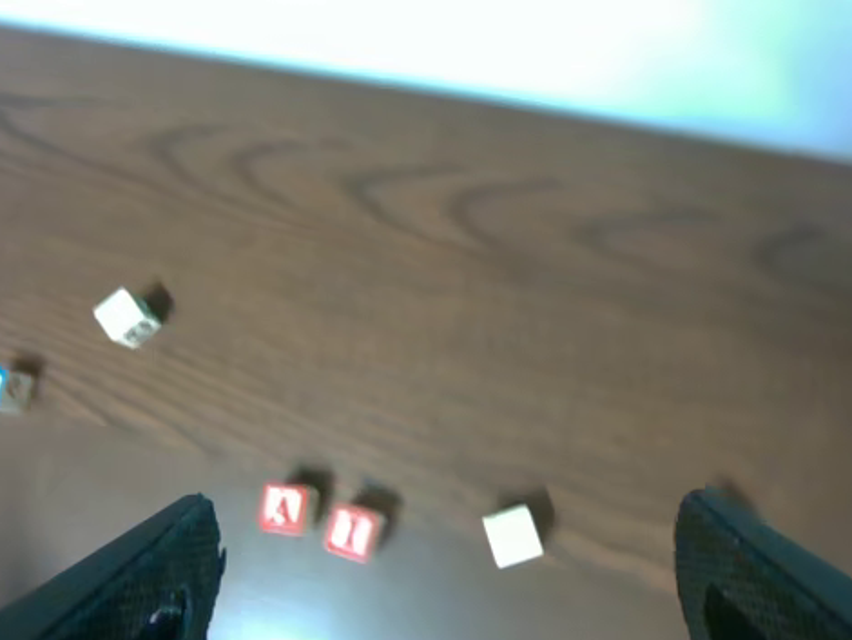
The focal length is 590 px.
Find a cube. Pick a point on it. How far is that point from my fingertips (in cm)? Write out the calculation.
Where the fingertips would meet: pixel (437, 539), depth ≈ 9.5 cm
Cube: pixel (287, 512), depth ≈ 40.2 cm
Ahead = object depth − fingertip depth = 40.2 − 9.5 = 30.7 cm
Right of the fingertips ≈ -10.3 cm
Down from the fingertips ≈ 9.5 cm
Total distance = √(ahead² + right² + down²) = √(30.7² + (-10.3)² + 9.5²) = 33.7 cm
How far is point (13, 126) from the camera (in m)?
0.573
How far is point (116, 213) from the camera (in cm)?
52.7
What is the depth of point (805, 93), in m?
0.438
